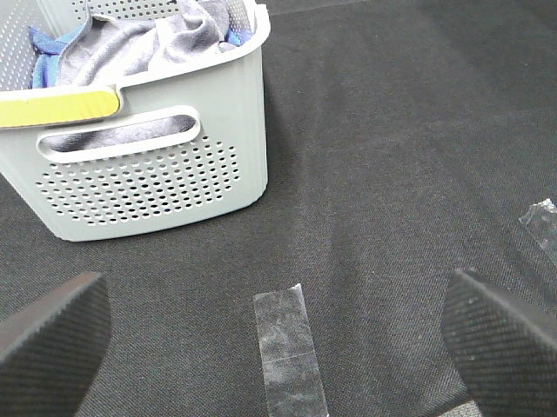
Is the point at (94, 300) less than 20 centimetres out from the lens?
yes
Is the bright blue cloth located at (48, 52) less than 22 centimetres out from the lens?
no
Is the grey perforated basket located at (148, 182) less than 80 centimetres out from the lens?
yes
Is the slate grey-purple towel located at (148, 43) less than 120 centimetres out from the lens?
yes
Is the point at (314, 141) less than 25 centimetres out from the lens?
no
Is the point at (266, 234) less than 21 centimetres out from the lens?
no
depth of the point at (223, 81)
32.7 centimetres
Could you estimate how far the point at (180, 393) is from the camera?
34.5 centimetres
